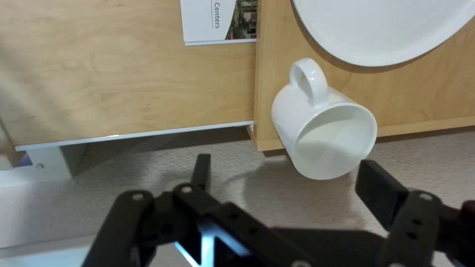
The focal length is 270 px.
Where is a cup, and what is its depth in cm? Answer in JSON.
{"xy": [325, 125], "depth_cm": 31.2}
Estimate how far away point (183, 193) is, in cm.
11.1
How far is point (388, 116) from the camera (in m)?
0.406
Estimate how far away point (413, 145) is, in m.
0.564
